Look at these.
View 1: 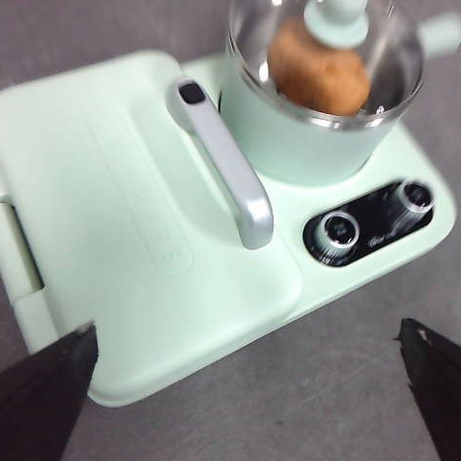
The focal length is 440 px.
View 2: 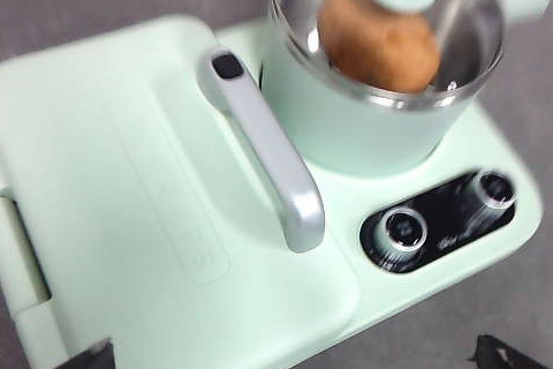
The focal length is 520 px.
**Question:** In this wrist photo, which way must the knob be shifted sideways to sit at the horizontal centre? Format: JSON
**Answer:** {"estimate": "left"}

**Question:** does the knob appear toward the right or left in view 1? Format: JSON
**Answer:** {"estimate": "right"}

